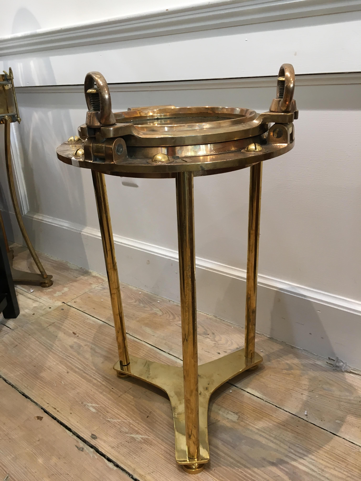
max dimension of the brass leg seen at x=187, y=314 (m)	0.498
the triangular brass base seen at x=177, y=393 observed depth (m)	1.194
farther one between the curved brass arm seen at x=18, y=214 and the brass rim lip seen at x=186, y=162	curved brass arm
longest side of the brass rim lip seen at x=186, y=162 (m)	0.338
